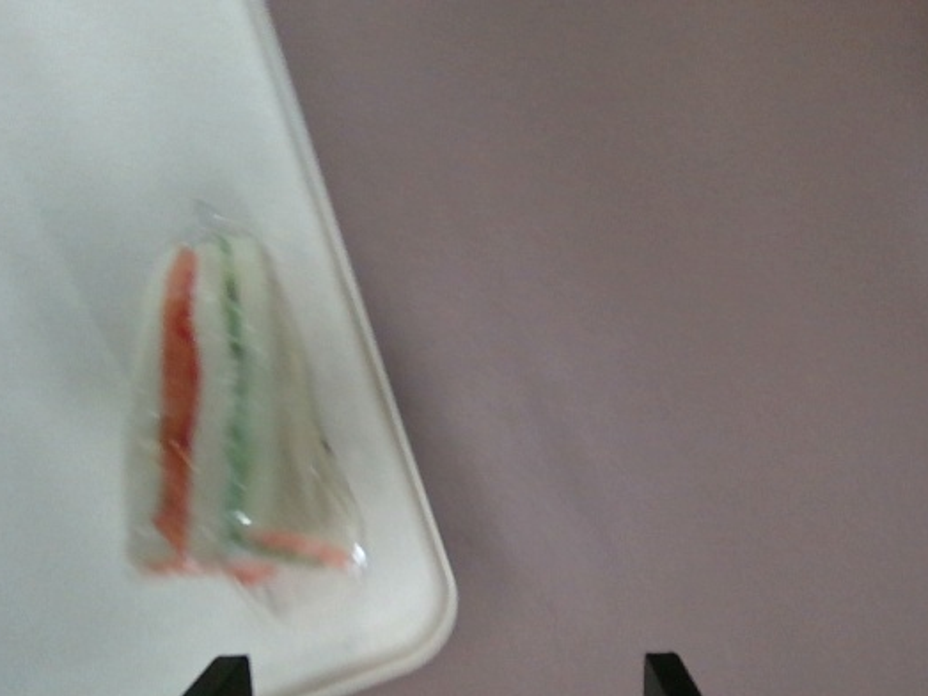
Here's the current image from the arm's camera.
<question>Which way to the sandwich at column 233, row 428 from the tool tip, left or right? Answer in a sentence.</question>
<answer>For the sandwich at column 233, row 428, it's left.</answer>
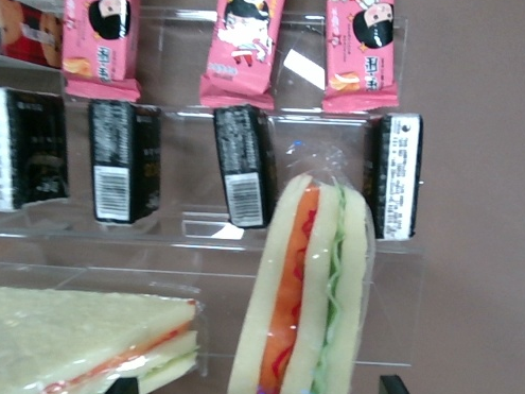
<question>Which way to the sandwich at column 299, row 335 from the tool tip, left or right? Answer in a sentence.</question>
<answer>For the sandwich at column 299, row 335, it's right.</answer>
